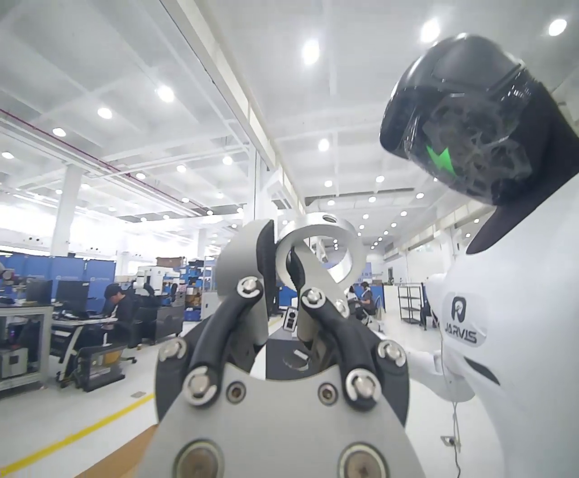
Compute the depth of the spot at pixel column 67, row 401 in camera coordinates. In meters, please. about 1.97 meters
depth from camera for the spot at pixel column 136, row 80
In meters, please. about 3.29 meters
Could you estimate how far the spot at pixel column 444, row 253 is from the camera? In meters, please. about 6.99 meters
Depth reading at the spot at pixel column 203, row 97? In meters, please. about 3.54 meters
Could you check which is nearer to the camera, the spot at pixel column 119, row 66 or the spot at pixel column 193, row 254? the spot at pixel column 119, row 66
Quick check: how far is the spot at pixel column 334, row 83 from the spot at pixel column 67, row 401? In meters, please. about 5.34 meters
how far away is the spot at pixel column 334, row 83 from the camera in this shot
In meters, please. about 3.39 meters
